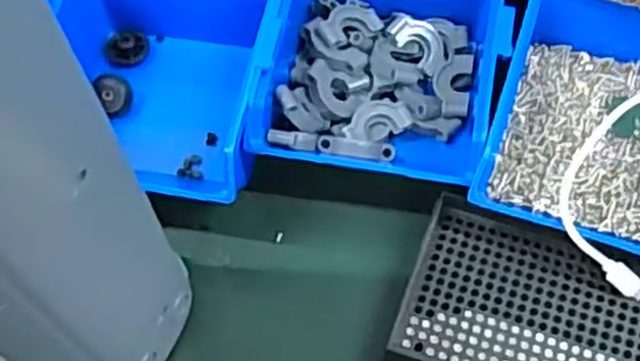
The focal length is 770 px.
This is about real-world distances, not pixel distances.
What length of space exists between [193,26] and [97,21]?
0.057 meters

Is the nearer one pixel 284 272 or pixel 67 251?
pixel 67 251

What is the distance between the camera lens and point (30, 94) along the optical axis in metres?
0.212

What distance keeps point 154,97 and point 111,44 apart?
0.039 meters

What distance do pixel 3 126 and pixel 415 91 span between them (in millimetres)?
262

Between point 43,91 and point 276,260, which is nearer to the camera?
point 43,91

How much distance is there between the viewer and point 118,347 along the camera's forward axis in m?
0.324

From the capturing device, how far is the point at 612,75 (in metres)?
0.415

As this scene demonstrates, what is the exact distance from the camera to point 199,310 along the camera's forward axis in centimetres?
38.9

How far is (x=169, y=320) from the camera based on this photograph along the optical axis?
0.358 meters

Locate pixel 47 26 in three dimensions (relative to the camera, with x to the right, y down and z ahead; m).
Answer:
(-0.071, -0.041, 0.212)

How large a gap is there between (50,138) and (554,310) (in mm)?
248

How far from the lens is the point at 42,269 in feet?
0.812

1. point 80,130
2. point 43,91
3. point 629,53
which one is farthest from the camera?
point 629,53

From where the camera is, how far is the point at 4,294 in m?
0.246

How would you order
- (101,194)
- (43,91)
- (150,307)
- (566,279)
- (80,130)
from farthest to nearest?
1. (566,279)
2. (150,307)
3. (101,194)
4. (80,130)
5. (43,91)

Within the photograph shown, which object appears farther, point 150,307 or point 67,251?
point 150,307

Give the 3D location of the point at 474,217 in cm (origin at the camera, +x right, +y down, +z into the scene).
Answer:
(8.0, 1.9, 39.3)

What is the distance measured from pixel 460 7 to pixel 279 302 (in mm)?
198

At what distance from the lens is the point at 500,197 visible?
38.0 centimetres

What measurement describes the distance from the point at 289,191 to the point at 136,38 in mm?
130

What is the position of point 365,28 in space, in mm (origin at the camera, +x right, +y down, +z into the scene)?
(26, -86, 440)

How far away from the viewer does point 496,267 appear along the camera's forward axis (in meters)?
0.379
